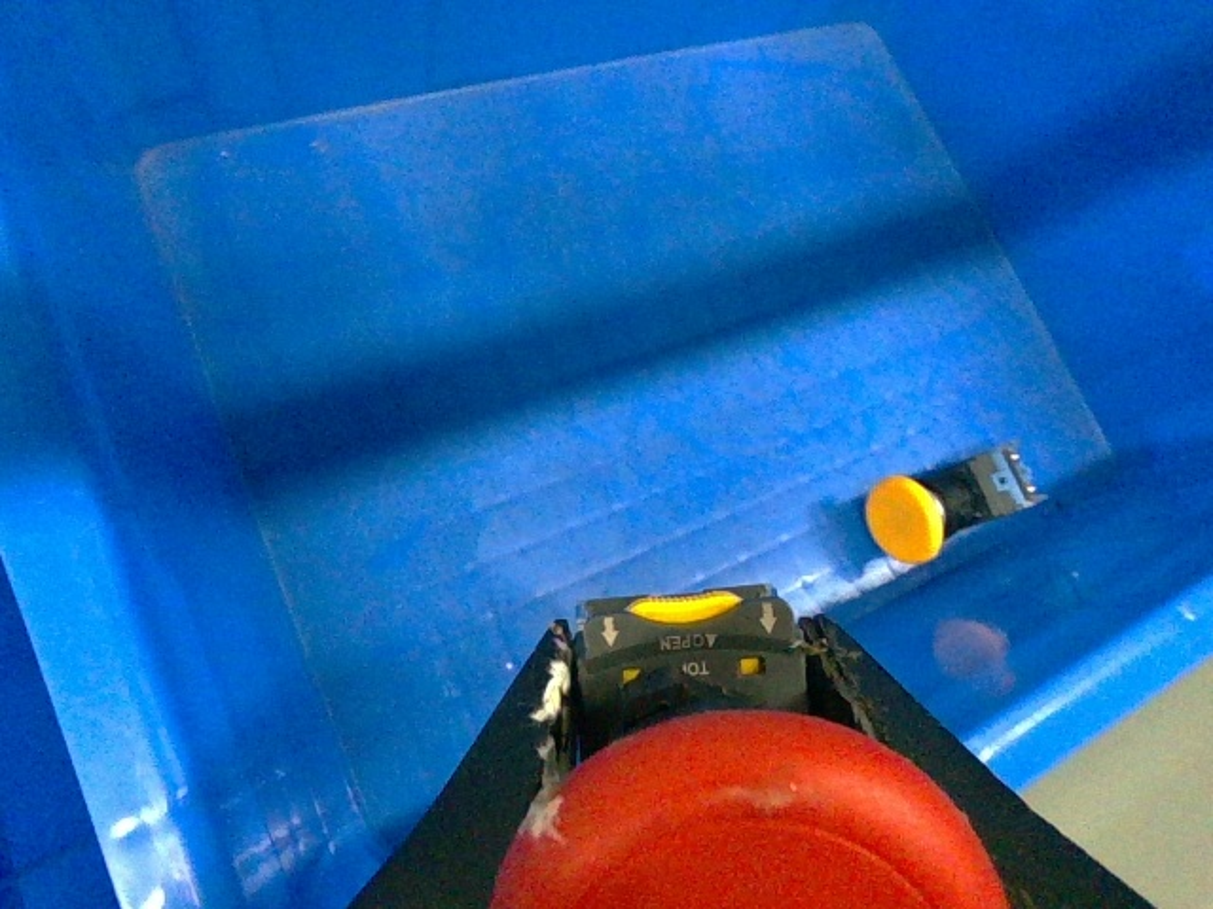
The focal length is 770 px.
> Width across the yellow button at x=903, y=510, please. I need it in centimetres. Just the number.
3
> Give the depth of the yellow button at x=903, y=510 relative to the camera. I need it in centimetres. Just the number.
32
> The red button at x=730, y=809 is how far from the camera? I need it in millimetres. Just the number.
58
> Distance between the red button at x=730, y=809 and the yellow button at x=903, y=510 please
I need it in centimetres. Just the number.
28
